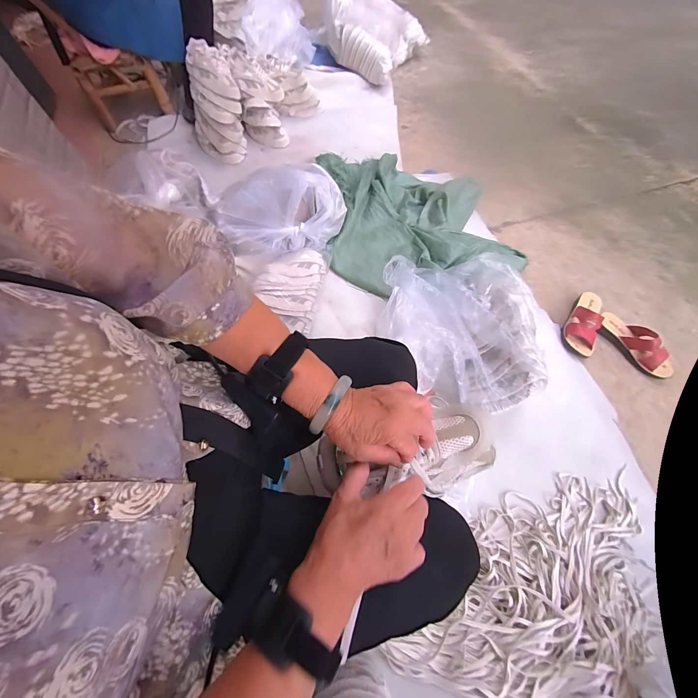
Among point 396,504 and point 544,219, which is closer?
point 396,504

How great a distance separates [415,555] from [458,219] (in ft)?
3.67

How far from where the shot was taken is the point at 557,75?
1733mm

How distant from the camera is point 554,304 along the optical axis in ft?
3.25

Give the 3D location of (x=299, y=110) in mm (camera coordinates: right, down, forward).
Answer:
(-213, -1028, 1355)

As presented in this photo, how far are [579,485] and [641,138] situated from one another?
1.74m

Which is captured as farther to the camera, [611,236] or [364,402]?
[611,236]

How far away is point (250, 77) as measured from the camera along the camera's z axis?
1.19 metres

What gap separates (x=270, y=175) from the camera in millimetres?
788

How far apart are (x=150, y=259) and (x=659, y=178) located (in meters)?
1.98

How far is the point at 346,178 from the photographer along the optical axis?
112.8 cm

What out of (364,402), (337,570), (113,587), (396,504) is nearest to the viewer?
(113,587)

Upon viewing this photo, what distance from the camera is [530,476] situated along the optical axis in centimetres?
76.2

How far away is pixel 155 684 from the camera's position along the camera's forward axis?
22.7 cm

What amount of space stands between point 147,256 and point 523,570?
2.784ft

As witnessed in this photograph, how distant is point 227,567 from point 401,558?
0.497 feet

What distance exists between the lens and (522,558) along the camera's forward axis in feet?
2.19

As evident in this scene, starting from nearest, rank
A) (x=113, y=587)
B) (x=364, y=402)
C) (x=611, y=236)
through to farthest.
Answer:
(x=113, y=587) → (x=364, y=402) → (x=611, y=236)

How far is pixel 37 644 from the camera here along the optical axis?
0.446 ft

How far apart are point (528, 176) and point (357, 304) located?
37.33 inches

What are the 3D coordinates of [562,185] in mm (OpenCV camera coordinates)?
(859, -659, 1269)

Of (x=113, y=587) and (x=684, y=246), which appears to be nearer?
(x=113, y=587)

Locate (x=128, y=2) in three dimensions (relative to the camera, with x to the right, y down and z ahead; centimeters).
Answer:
(-70.2, -110.2, 100.2)
